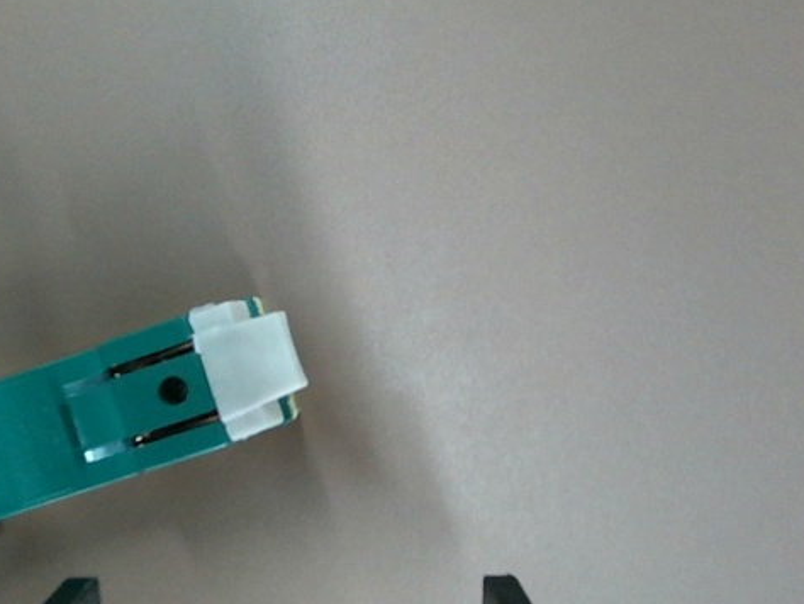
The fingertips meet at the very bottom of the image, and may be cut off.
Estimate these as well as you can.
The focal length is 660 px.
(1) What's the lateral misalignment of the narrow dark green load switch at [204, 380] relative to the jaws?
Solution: left by 1.1 inches
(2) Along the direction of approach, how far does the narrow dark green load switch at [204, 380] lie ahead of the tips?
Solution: around 1.4 inches
